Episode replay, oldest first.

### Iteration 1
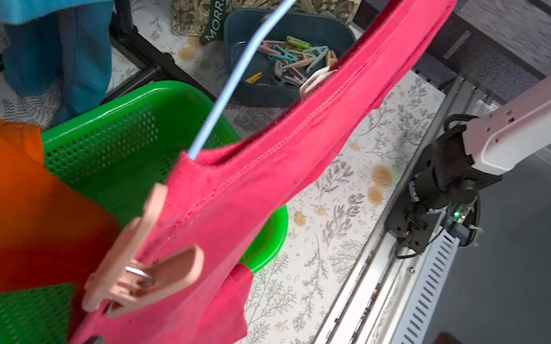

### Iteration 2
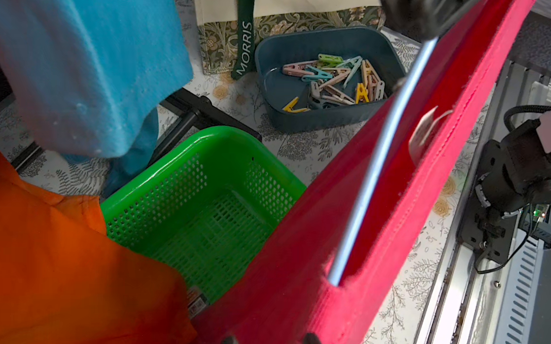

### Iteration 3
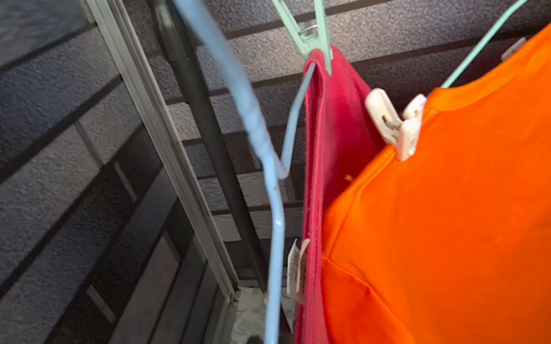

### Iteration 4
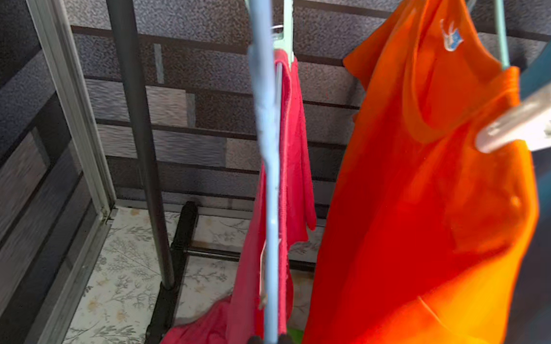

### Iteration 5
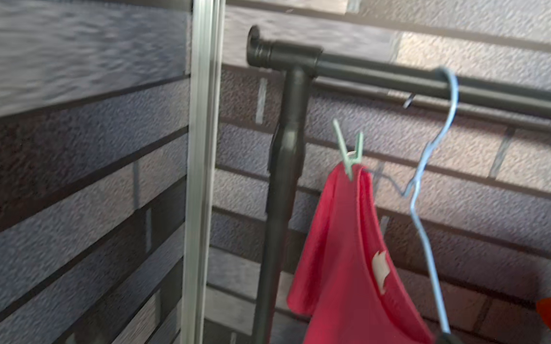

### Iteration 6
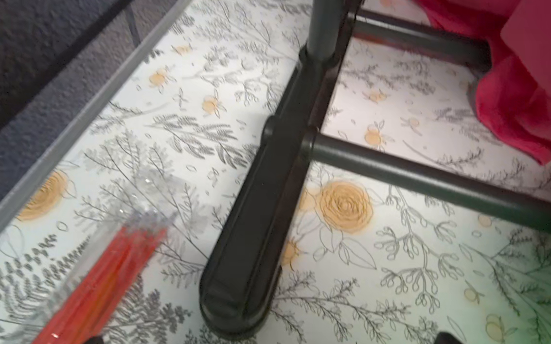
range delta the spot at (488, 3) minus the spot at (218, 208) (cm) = 5.9
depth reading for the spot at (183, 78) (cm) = 29.3
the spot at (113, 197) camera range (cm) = 22.5
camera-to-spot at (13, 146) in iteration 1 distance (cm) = 33.4
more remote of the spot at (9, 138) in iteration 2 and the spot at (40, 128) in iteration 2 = spot at (9, 138) in iteration 2
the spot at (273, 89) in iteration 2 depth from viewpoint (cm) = 58.4
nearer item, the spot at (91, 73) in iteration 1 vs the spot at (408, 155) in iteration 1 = spot at (91, 73) in iteration 1
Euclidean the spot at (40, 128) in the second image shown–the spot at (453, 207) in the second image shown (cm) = 55.2
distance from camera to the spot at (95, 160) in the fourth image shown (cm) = 68.2
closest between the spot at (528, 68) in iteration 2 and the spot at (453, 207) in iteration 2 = spot at (453, 207) in iteration 2
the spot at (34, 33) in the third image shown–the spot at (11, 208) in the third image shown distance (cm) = 19.9
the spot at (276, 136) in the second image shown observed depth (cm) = 54.9
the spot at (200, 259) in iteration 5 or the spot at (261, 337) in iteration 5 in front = spot at (261, 337) in iteration 5
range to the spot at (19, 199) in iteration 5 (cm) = 28.0
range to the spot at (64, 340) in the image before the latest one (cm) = 37.9
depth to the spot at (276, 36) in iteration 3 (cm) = 51.1
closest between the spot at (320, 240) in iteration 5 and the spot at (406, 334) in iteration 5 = spot at (406, 334) in iteration 5
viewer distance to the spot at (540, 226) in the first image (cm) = 62.0
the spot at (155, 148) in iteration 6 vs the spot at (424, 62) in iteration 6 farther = spot at (424, 62) in iteration 6
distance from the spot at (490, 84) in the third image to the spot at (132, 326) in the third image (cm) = 54.4
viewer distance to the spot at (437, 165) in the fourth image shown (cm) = 20.6
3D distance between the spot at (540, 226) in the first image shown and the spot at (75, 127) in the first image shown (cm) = 77.2
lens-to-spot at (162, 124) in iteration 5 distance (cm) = 46.7
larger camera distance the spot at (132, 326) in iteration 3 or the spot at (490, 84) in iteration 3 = spot at (132, 326) in iteration 3
